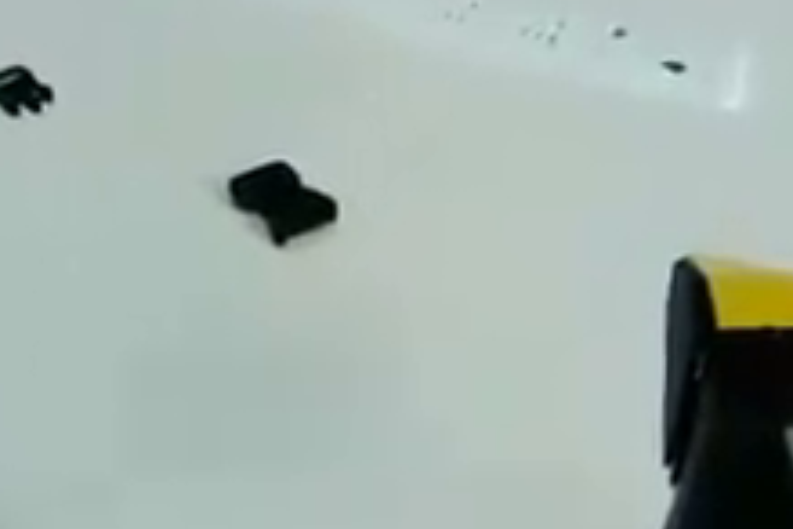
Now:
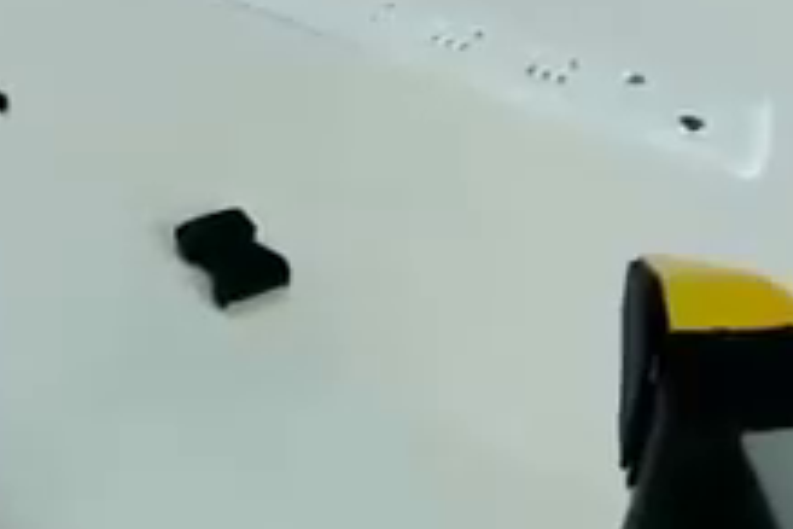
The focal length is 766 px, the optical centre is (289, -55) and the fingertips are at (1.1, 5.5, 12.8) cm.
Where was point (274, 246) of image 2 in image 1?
[320, 188]
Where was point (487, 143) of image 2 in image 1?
[494, 96]
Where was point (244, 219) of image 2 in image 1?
[288, 169]
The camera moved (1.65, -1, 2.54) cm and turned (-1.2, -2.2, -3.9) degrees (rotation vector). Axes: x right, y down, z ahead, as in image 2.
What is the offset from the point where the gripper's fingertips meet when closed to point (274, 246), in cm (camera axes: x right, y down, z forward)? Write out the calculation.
Same point in image 1: (320, 188)
Lens distortion: noticeable, but triangulation still works here
Corrected for the turn = (320, 188) rotated by (1.2, 2.2, 3.9) degrees = (333, 173)
Disparity in y = 173 − 246 = -73 px
Pixels from centre = 173 − (-55) = 228 px
Depth = (focal length × move down − pixels from centre × move ahead) ÷ disparity = (766 × (-1) − 228 × 2.54) ÷ (-73) = (-766 − 579.12) ÷ (-73) = -1345.12 ÷ (-73) = 18.4 cm
Right of the camera ≈ -0.4 cm
Down from the camera ≈ 7.6 cm
From the fingertips = (right, down, depth) − fingertips = (-0.4, 7.6, 18.4) − (1.1, 5.5, 12.8) = (-1.5, 2.1, 5.6) cm
Is that point where the fingertips would close? no
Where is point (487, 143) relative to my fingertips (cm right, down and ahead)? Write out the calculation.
Same point in image 1: (494, 96)
Lens distortion: small
Corrected for the turn = (494, 96) rotated by (1.2, 2.2, 3.9) degrees = (515, 96)
Disparity in y = 96 − 143 = -47 px
Pixels from centre = 96 − (-55) = 151 px
Depth = (focal length × move down − pixels from centre × move ahead) ÷ disparity = (766 × (-1) − 151 × 2.54) ÷ (-47) = (-766 − 383.54) ÷ (-47) = -1149.54 ÷ (-47) = 24.5 cm
Right of the camera ≈ 6.6 cm
Down from the camera ≈ 6.6 cm
From the fingertips = (right, down, depth) − fingertips = (6.6, 6.6, 24.5) − (1.1, 5.5, 12.8) = (5.5, 1.1, 11.7) cm
Is that point where the fingertips would close? no
